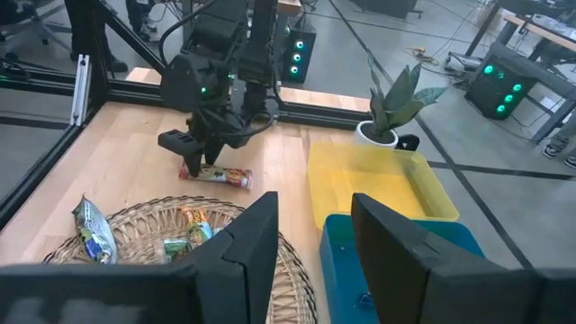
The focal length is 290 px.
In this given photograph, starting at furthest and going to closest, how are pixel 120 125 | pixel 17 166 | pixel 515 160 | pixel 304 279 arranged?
pixel 515 160, pixel 120 125, pixel 17 166, pixel 304 279

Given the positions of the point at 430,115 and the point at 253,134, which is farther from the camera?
the point at 430,115

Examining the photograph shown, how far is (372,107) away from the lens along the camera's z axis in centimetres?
62.1

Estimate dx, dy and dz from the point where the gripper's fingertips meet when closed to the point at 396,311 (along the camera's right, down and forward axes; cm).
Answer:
(1.7, 1.9, -3.8)

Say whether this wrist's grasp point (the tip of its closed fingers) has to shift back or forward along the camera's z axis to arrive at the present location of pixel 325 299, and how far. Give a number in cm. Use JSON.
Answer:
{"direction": "forward", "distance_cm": 31.5}

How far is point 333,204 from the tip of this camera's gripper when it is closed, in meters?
0.475

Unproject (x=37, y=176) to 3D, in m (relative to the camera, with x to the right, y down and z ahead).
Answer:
(-0.426, 0.026, 0.489)

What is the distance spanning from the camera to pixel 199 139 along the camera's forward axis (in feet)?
1.562

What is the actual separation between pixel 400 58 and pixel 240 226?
459.4cm

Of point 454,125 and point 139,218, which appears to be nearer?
point 139,218

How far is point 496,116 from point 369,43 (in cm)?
203.5

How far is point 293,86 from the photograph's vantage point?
2789 mm

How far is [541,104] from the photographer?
304.5cm

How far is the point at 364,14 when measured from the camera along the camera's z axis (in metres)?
5.237

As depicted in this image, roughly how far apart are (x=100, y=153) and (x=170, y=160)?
132 mm

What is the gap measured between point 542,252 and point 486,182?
602 mm

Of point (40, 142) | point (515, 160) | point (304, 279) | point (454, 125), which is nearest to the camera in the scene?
point (304, 279)

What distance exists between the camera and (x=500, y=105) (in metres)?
3.082

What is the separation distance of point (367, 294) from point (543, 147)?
11.179ft

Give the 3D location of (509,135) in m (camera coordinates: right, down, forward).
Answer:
(2.243, -0.262, 2.881)

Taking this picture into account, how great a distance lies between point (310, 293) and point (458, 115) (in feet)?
10.549

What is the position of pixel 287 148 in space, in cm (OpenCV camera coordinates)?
(0.2, -3.2, 68.3)

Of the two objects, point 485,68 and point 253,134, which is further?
point 485,68

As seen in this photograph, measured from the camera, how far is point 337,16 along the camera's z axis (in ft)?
16.526

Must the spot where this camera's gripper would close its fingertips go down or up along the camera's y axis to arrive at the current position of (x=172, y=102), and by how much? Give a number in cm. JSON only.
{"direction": "up", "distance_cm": 10.5}

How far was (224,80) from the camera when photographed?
0.457 metres

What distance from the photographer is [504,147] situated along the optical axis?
105.60 inches
